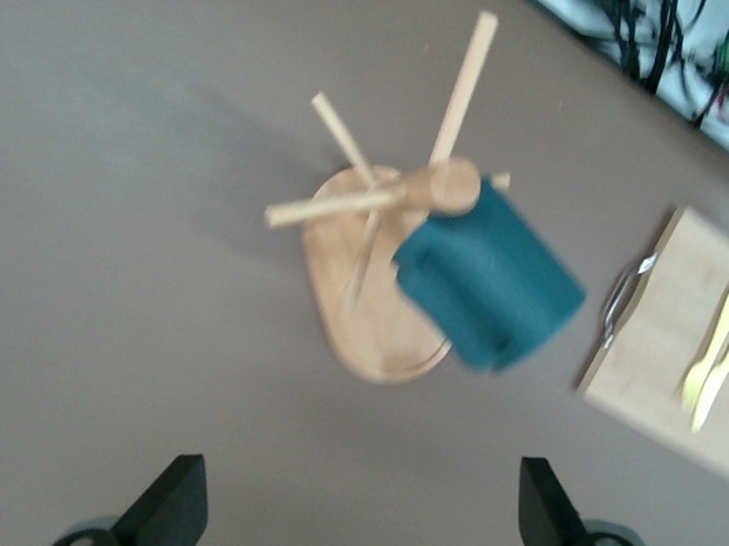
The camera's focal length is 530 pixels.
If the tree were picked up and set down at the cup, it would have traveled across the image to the right.
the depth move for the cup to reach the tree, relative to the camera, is farther
